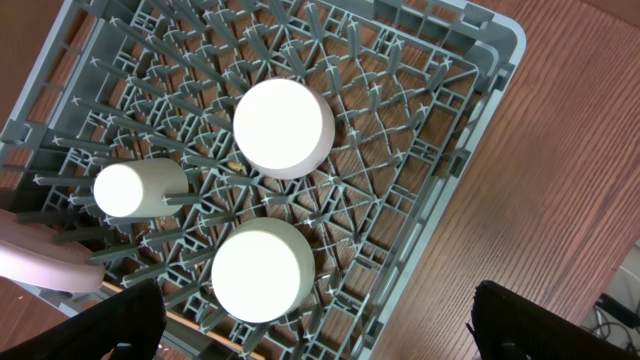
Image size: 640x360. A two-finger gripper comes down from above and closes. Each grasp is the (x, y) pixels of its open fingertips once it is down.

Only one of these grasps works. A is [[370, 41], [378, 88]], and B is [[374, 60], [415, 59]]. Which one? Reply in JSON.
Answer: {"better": "B", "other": "misses"}

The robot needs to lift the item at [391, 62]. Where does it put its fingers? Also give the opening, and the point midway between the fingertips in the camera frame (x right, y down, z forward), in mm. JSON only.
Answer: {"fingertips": [[383, 34], [393, 80]], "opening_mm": 57, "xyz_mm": [84, -143, 382]}

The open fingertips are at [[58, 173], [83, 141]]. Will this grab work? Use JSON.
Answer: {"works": false, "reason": "blocked"}

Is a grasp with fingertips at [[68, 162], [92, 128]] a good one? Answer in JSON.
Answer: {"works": true}

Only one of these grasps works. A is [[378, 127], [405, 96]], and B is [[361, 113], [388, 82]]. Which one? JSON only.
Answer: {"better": "B", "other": "misses"}

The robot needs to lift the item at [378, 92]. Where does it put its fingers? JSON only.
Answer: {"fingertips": [[359, 98], [388, 104]]}

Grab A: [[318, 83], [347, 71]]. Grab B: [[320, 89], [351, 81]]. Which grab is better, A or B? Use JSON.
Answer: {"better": "A", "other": "blocked"}

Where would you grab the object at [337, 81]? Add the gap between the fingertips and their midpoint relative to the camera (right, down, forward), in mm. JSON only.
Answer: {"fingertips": [[319, 64], [348, 98]], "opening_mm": 57, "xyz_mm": [21, -119, 398]}

